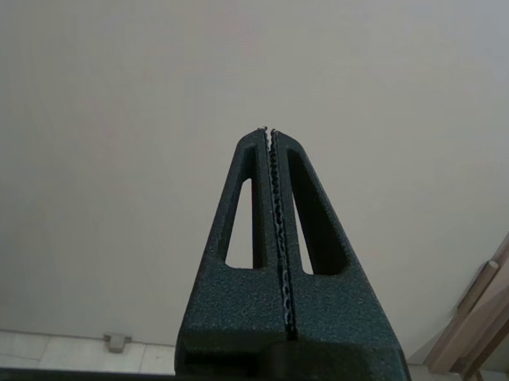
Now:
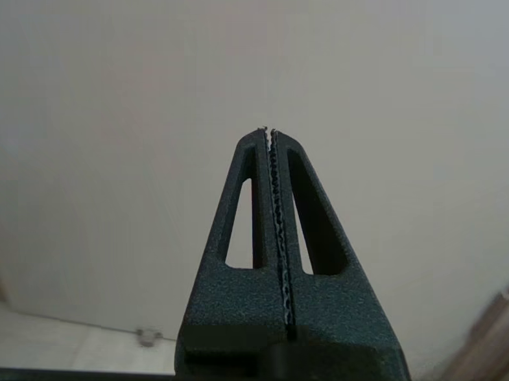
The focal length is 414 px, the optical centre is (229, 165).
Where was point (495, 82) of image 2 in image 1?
[481, 25]
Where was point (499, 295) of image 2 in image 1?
[486, 265]
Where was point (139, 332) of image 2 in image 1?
[106, 337]
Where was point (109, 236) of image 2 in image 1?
[65, 228]
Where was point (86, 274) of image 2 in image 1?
[43, 274]
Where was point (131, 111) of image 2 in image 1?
[79, 79]
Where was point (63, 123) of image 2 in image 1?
[1, 97]
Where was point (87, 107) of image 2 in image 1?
[28, 76]
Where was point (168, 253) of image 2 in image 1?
[132, 243]
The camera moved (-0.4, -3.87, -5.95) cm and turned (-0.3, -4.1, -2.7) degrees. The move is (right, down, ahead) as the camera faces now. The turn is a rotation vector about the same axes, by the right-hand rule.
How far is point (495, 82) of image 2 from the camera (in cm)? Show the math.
Same point in image 1: (481, 25)
Lens distortion: small
Corrected for the turn = (481, 25) rotated by (0.3, 4.1, 2.7) degrees = (531, 29)
Parallax in y = 29 - 82 = -53 px
Pixels from centre = 29 - 165 = -136 px
Depth = (focal length * move down - pixels from centre * move ahead) / parallax = (414 * (-3.87) - (-136) * (-5.95)) / (-53) = (-1602.18 - 809.2) / (-53) = -2411.38 / (-53) = 45.5 cm
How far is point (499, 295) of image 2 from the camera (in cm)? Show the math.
Same point in image 1: (486, 265)
Lens distortion: small
Corrected for the turn = (486, 265) rotated by (0.3, 4.1, 2.7) degrees = (523, 281)
Parallax in x = 523 - 499 = 24 px
Pixels from centre = 523 - 229 = 294 px
Depth = (focal length * move right - pixels from centre * move ahead) / parallax = (414 * (-0.4) - 294 * (-5.95)) / 24 = (-165.6 - (-1749.3)) / 24 = 1583.7 / 24 = 66.0 cm
